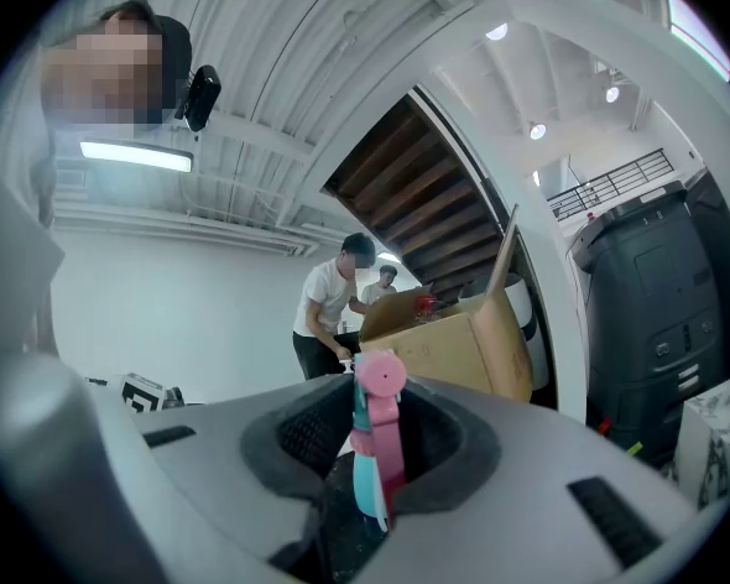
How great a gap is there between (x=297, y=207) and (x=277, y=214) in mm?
414

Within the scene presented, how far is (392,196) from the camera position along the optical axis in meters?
1.88

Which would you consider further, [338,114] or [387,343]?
[338,114]

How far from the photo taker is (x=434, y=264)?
2337 millimetres

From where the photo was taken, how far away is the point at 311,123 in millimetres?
1261

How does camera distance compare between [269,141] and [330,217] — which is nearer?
[269,141]

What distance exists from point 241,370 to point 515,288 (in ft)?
9.56

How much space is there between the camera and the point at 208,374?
1.77m

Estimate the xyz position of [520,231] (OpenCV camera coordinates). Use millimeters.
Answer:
(530, -202, 508)

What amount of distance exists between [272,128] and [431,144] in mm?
1396

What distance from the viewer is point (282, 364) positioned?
7.786ft

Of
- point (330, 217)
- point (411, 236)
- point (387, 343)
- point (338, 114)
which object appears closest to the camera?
point (387, 343)

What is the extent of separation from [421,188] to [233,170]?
196.2 cm

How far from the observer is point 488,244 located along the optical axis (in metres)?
1.87

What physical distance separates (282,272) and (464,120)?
2.74 m

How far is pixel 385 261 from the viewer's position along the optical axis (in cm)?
380.1

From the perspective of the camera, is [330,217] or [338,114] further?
[330,217]

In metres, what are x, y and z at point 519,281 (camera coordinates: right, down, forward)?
(1.073, -0.066, 1.078)

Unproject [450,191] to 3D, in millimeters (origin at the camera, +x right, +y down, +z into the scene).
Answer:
(828, -973, 1569)

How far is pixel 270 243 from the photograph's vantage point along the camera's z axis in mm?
2511

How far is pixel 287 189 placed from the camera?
198.9 centimetres

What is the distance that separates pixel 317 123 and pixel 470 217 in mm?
1709

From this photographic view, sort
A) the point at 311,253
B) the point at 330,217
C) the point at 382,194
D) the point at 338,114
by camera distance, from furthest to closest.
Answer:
the point at 311,253, the point at 330,217, the point at 382,194, the point at 338,114
